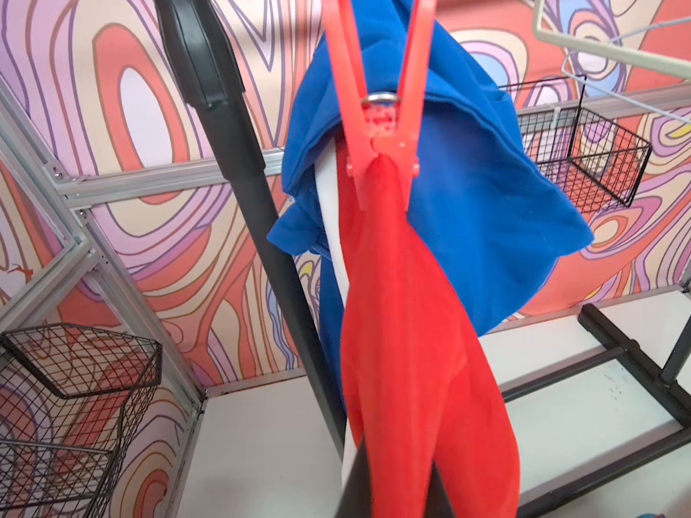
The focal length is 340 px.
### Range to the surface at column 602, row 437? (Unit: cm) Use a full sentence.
The surface at column 602, row 437 sits 54 cm from the camera.

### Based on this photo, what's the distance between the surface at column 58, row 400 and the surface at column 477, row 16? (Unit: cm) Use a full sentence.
Measured in 3D, the distance from the surface at column 58, row 400 to the surface at column 477, row 16 is 75 cm.

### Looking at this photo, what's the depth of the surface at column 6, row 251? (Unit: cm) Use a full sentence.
The depth of the surface at column 6, row 251 is 48 cm.

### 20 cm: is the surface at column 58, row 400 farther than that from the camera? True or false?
True

